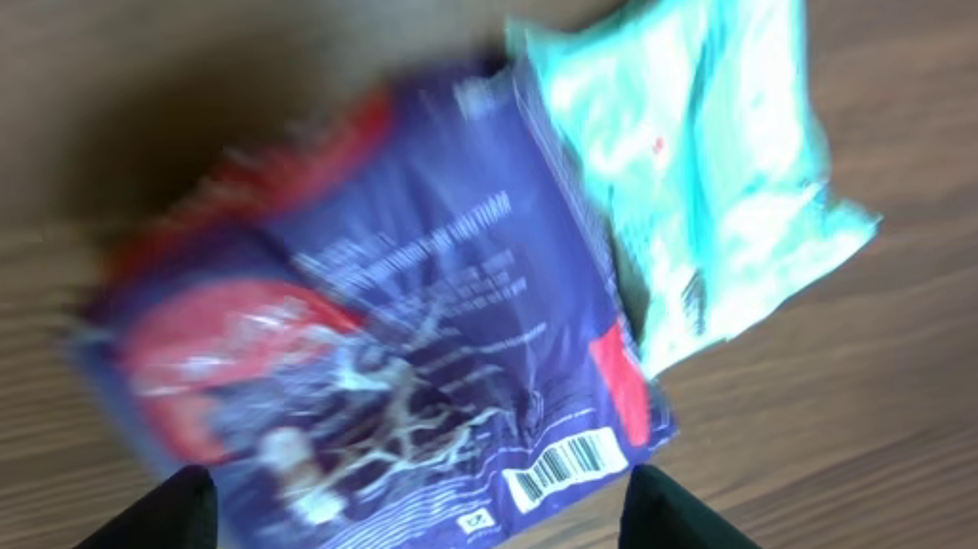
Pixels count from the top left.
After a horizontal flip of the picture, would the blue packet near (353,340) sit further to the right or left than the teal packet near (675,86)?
right
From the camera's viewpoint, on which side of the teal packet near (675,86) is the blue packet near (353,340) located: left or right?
left
